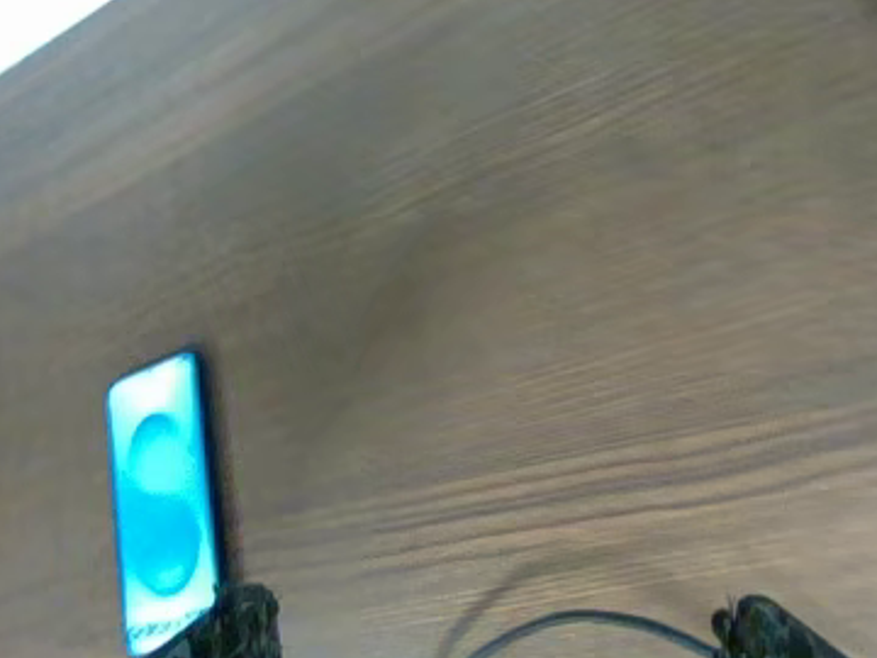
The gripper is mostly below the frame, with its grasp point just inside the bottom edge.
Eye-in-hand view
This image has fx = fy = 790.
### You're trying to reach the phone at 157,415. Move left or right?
left

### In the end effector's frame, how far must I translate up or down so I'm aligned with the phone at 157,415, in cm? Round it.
down: 15

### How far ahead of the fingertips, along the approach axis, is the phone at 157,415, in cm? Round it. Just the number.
32

